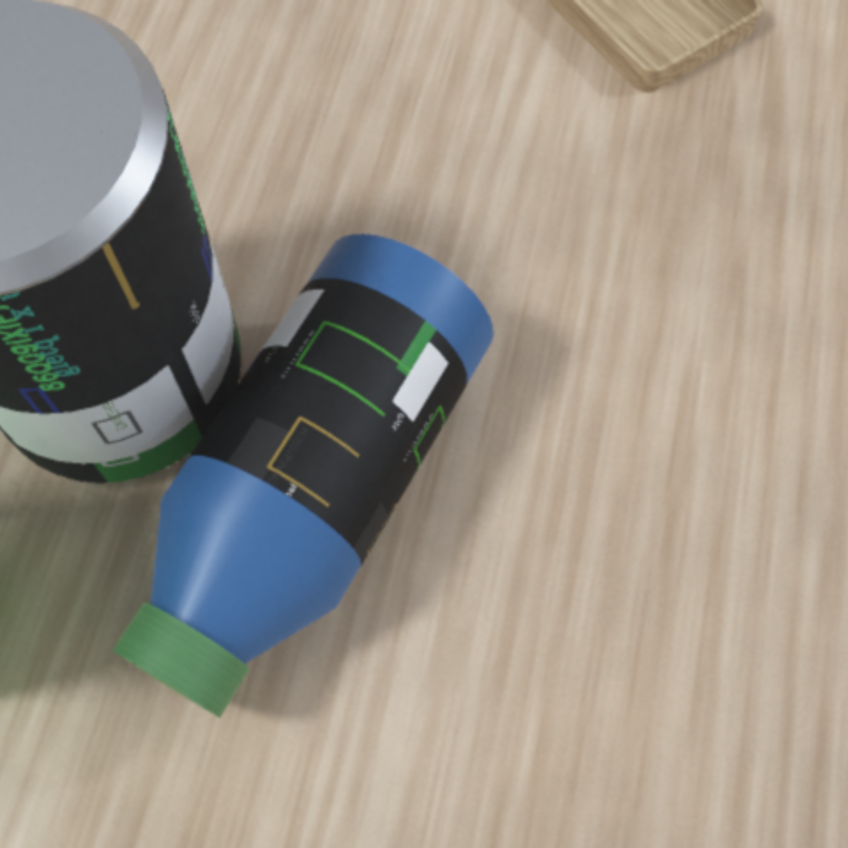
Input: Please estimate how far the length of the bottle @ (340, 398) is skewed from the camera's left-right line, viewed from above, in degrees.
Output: 62°
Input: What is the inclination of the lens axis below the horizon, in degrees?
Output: 67°
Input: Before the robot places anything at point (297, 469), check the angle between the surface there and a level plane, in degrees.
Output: 13°
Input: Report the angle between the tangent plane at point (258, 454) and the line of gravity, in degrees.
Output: 82°
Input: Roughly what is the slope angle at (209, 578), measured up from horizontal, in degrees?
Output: 28°
